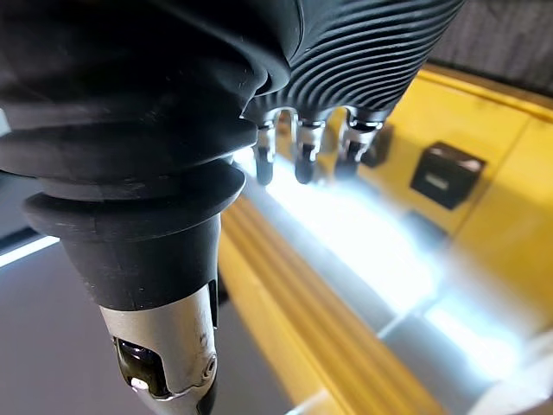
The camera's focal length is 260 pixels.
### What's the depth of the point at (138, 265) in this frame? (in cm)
6.8cm.

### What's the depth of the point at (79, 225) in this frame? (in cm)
5.7cm.

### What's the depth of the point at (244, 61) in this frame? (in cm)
5.8cm.

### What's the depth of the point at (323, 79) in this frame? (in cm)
10.1cm.

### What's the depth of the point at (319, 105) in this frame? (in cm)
12.0cm.

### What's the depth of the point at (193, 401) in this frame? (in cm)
10.3cm.

